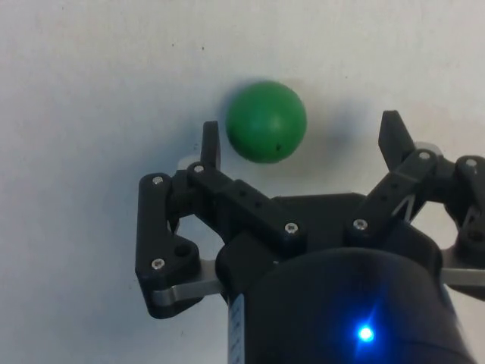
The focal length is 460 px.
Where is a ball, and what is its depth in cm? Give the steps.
Location: (266, 120)
Endpoints: (266, 80), (266, 163)
Size in the image = 163 − 80 = 83 px
True size ≈ 4.4 cm
Distance = focal length × true size ÷ size in the image = 460 × 4.4 ÷ 83 = 24.4 cm
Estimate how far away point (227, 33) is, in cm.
24.3
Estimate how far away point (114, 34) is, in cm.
24.1
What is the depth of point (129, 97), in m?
0.263
